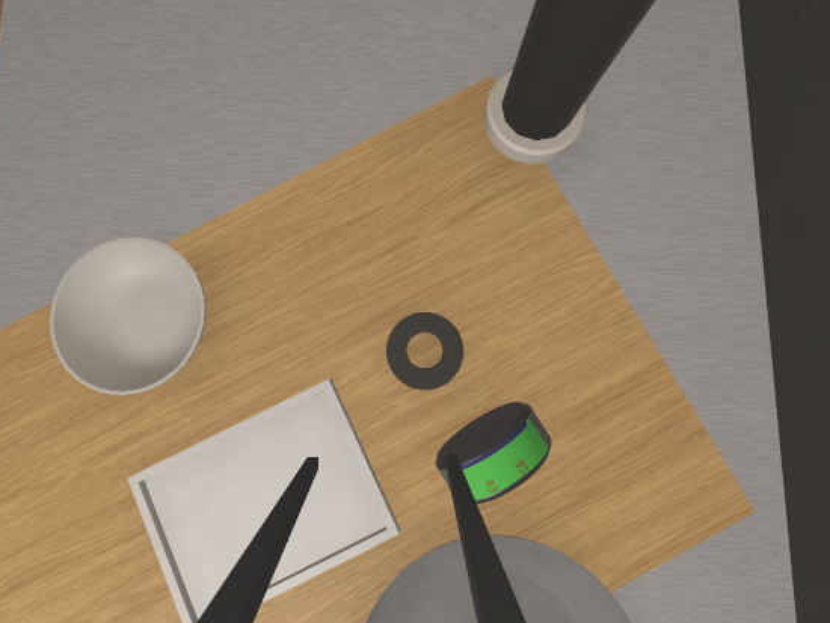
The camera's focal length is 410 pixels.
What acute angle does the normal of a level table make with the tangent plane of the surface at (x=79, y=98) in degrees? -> 90 degrees
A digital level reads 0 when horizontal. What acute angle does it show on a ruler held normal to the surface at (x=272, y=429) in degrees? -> 89 degrees
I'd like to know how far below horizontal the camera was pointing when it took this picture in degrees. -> 85 degrees
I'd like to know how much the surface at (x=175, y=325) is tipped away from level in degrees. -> 0 degrees
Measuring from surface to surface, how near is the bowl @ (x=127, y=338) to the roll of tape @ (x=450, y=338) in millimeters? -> 153mm
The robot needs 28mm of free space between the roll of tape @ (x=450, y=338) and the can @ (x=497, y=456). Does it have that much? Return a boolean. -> true
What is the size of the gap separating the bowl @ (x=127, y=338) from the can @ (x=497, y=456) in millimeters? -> 215mm
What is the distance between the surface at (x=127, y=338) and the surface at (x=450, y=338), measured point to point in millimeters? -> 292mm
